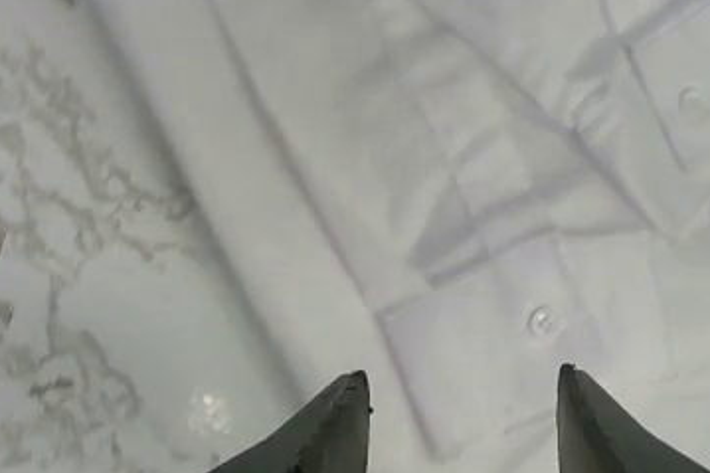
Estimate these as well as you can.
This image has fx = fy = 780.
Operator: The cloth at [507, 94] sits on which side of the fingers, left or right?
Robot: right
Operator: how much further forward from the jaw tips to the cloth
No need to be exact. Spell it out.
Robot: six inches
